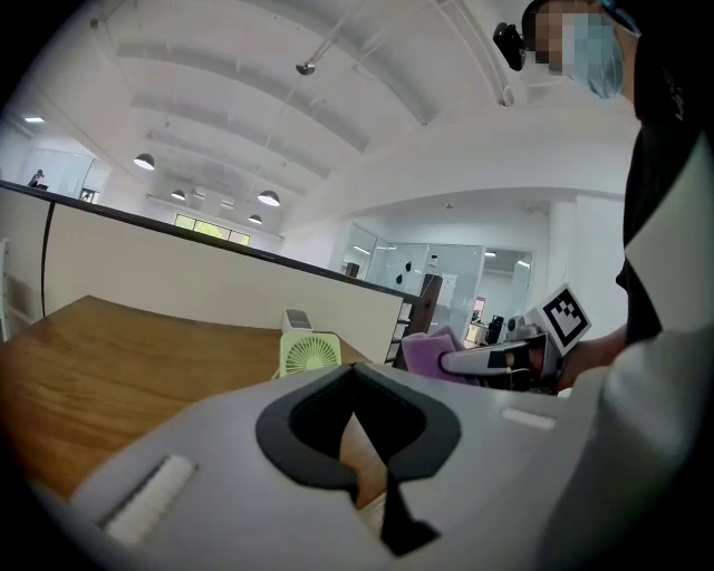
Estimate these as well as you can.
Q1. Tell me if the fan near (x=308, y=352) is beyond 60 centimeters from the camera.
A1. no

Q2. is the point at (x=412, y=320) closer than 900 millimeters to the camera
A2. no

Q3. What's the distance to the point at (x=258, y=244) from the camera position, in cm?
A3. About 514.8 centimeters.

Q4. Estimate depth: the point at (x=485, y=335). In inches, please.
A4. It's about 131.6 inches away.

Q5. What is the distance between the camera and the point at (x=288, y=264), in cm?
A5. 62.5 centimeters or so.

